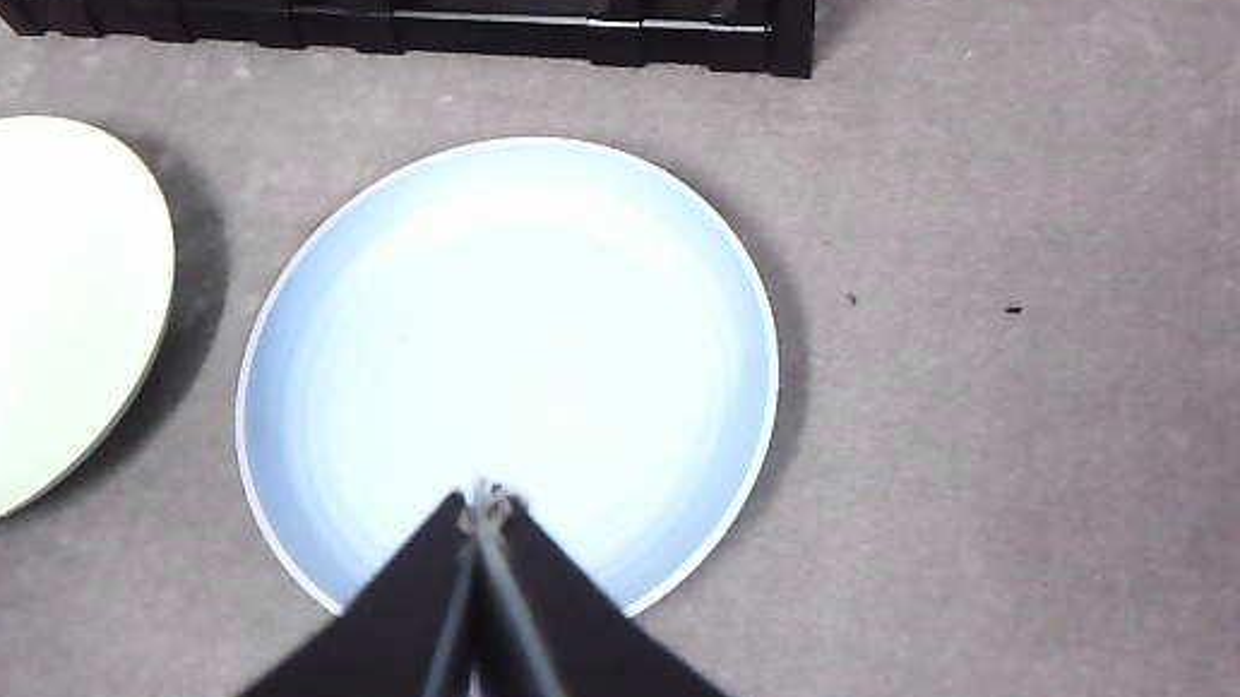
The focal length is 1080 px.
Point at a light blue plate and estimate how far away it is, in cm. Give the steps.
Location: (532, 316)
Opposite edges: (241, 374), (777, 374)
Apparent span = 777 - 241 = 536 px
Physical span ≈ 20.2 cm
Depth = focal length × physical span / apparent span = 1080 × 20.2 / 536 = 40.7 cm
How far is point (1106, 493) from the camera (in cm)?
34.5
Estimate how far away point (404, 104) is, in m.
0.48
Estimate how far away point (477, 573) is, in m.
0.11
